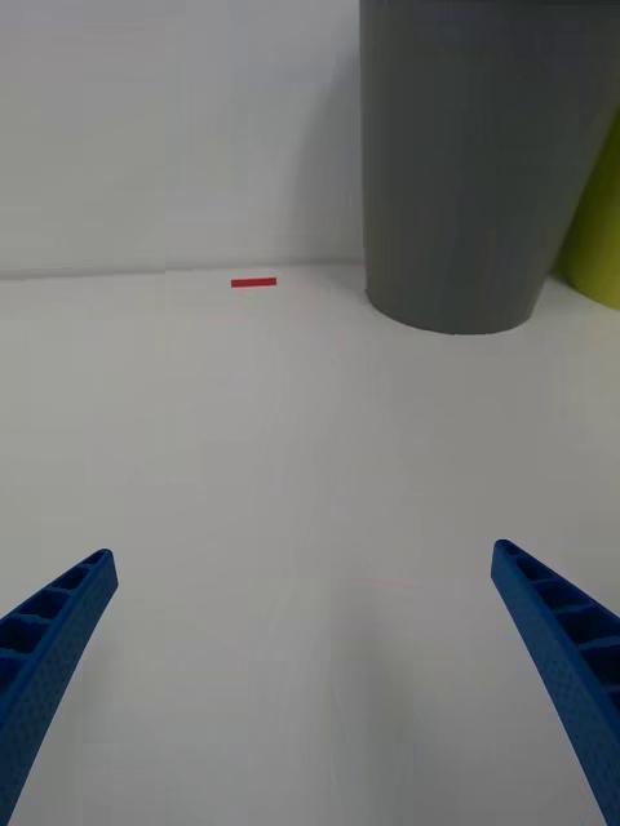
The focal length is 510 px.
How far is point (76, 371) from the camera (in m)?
0.377
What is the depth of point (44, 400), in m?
0.347
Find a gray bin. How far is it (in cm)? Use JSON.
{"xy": [479, 156], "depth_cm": 33.5}
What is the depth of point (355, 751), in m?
0.176
